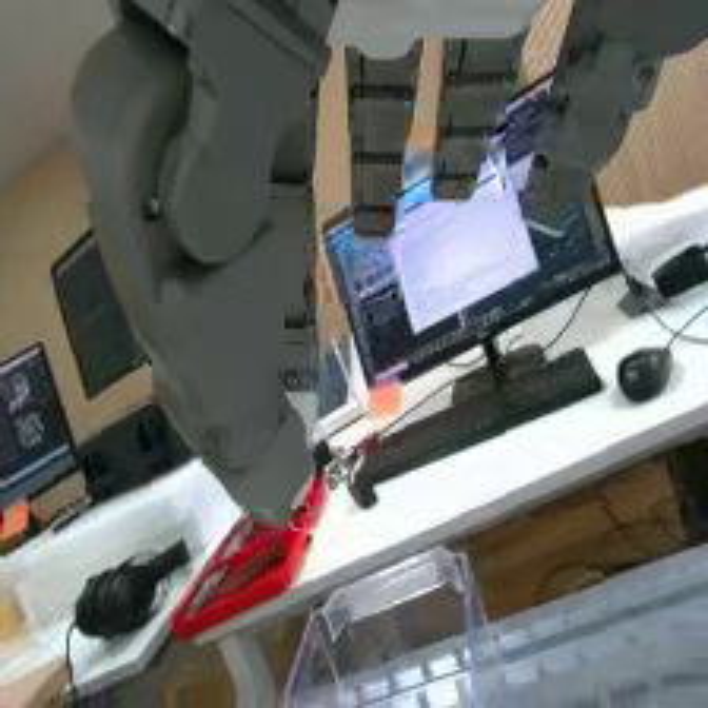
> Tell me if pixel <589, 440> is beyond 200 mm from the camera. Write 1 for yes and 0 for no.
1
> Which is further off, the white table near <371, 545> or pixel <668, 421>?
the white table near <371, 545>
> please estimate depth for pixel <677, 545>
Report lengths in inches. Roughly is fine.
54 in
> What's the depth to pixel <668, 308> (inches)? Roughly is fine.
31 in
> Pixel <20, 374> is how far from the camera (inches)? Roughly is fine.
50 in
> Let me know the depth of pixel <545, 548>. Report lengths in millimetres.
1670 mm
